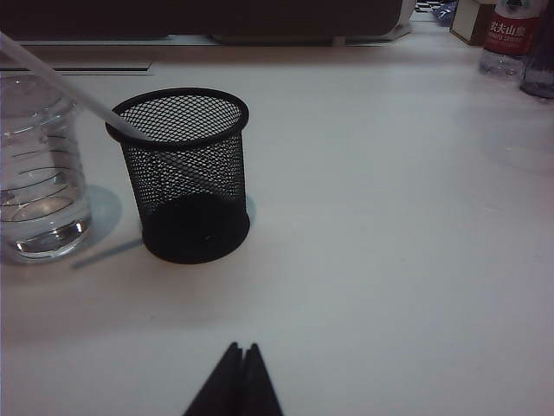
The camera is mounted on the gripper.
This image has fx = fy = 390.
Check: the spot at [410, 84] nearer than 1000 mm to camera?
Yes.

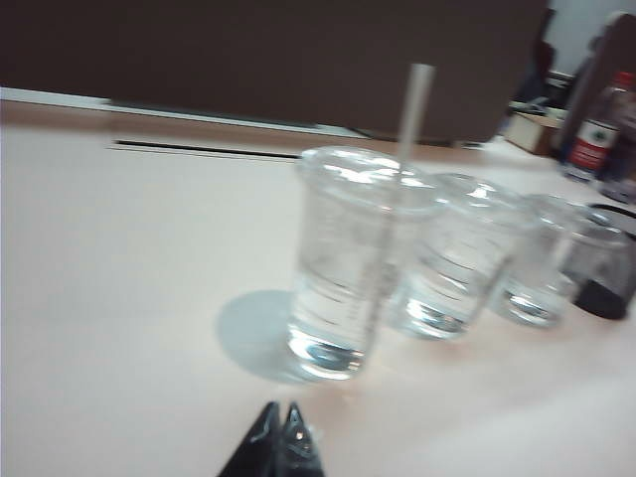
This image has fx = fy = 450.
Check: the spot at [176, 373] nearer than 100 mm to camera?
No.

